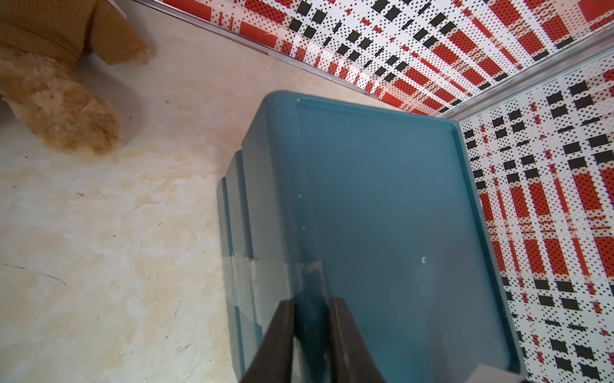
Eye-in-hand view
Q1. How far is the brown teddy bear from the end of the gripper fingers? (in inches) Use a full sentence.
A1. From the fingertips, the distance to the brown teddy bear comes to 10.5 inches.

